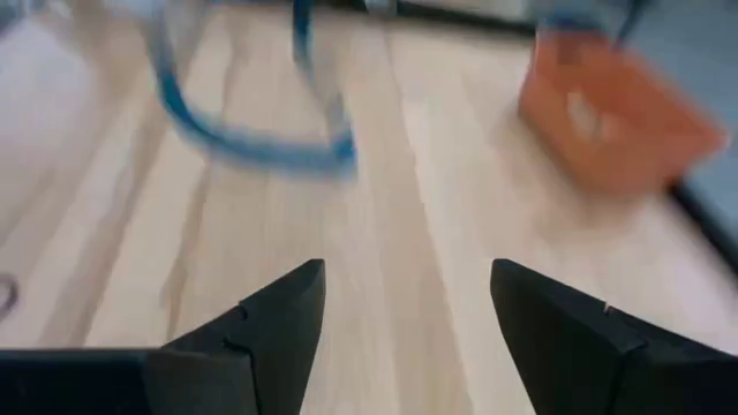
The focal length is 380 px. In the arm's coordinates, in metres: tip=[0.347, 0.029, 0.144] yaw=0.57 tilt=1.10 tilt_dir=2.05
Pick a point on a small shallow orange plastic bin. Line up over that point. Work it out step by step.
Small shallow orange plastic bin: pixel (626, 150)
Where the gripper would land: (346, 410)
Gap right in the picture ≈ 0.243 m
Gap up in the picture ≈ 0.210 m
Picture right, in the arm's axes = (cos(yaw), sin(yaw)) = (cos(0.57), sin(0.57)) = (0.842, 0.540)
Picture up, in the arm's axes = (-sin(yaw), cos(yaw)) = (-0.540, 0.842)
Move = gap right × picture right + gap up × picture up = 0.243 × (0.842, 0.540) + 0.210 × (-0.540, 0.842) = (0.091, 0.308) m
Goal = tip + move = (0.347, 0.029) + (0.091, 0.308) = (0.438, 0.337) m
Length of the move = √(0.091² + 0.308²) = 0.321 m
Lined up to begin with (within 0.02 m)? 0.321 ≥ 0.02, so no
